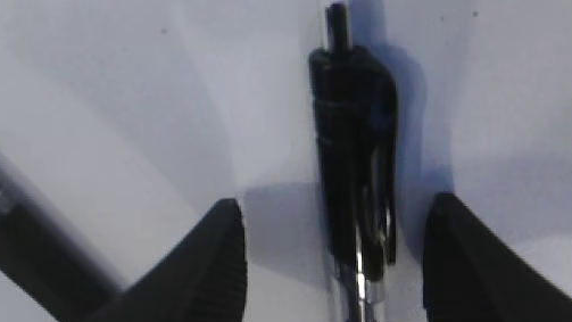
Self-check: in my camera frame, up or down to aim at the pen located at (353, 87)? Up.
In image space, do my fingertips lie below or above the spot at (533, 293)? Above.
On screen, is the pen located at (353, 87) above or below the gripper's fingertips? Above.
